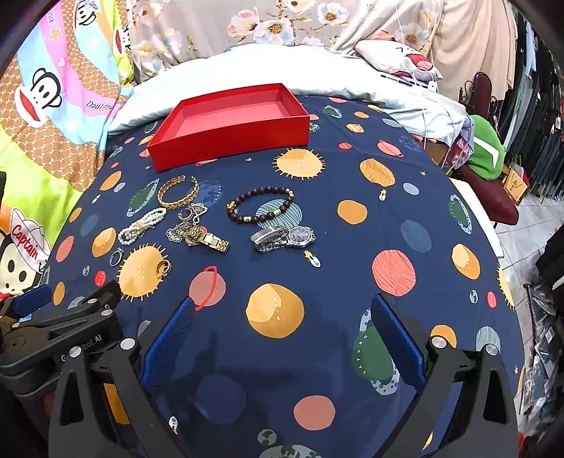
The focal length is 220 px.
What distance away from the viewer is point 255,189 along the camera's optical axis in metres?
0.249

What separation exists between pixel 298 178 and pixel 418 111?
51.2 cm

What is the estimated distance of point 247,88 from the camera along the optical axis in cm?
40.8

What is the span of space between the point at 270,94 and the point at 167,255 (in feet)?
1.389

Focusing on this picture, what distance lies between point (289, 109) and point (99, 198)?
15.50 inches

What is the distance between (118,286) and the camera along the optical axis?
0.132 metres

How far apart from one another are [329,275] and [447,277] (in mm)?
130

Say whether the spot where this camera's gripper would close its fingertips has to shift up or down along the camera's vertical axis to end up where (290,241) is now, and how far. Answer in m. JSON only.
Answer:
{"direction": "up", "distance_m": 0.032}

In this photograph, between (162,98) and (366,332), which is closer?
(366,332)

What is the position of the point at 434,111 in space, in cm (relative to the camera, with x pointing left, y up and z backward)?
(-46.1, 38.5, -46.5)

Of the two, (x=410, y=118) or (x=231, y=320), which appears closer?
(x=231, y=320)

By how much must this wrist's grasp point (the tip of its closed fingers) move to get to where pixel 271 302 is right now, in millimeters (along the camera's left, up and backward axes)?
(10, -17, -45)

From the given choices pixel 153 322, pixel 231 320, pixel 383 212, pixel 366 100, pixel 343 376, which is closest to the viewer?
pixel 153 322

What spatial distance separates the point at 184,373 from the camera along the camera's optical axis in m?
0.137

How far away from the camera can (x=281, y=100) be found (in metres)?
0.434

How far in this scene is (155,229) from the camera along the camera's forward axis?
226 mm

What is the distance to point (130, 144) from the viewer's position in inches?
15.31

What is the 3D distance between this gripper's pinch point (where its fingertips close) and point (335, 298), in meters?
0.064

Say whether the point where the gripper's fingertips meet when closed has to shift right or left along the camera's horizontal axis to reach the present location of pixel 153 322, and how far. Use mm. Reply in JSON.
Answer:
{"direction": "left", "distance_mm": 58}

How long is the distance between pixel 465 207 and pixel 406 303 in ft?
0.656

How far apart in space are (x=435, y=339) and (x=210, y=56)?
1.402m

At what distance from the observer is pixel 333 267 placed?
0.192m

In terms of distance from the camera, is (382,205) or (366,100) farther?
(366,100)

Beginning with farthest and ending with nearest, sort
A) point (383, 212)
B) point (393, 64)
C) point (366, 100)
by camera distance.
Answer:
point (393, 64) > point (366, 100) > point (383, 212)

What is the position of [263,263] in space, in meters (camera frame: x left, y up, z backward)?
(0.018, -0.024, -0.197)

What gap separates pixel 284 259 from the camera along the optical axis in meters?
0.199

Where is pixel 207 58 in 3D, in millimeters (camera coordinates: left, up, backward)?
(410, 969, -832)
